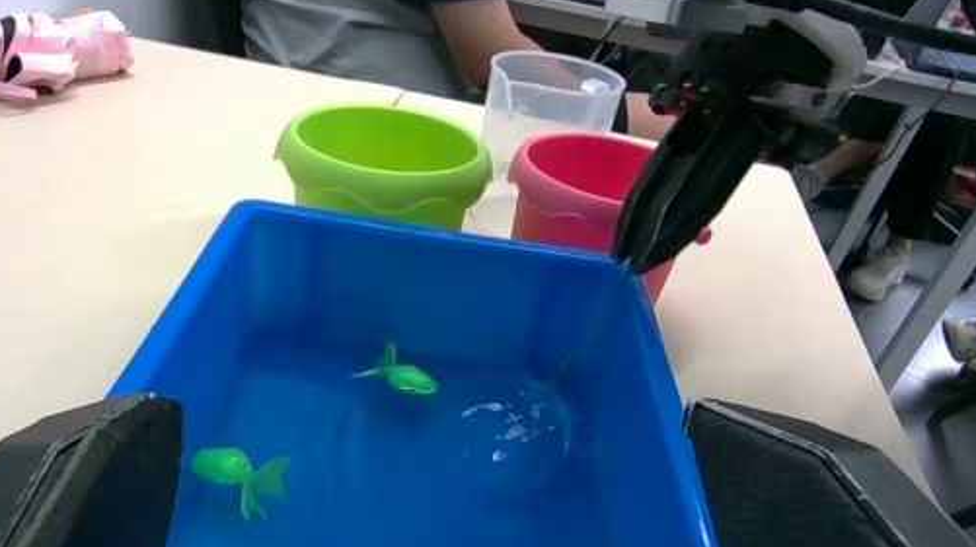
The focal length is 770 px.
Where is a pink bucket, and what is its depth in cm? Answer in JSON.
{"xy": [577, 215], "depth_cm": 36.1}
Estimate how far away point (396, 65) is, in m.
0.991
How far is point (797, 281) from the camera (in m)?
0.542
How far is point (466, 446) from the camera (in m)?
0.331
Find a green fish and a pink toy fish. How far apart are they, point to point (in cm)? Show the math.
Green fish: at (223, 466), depth: about 29.4 cm
Pink toy fish: at (14, 57), depth: about 63.0 cm
Offset across the image: about 39.3 cm
Depth offset = 63.0 - 29.4 = 33.6 cm
Total distance = sqrt(offset across the image^2 + depth offset^2) = sqrt(39.3^2 + 33.6^2) = 51.7 cm
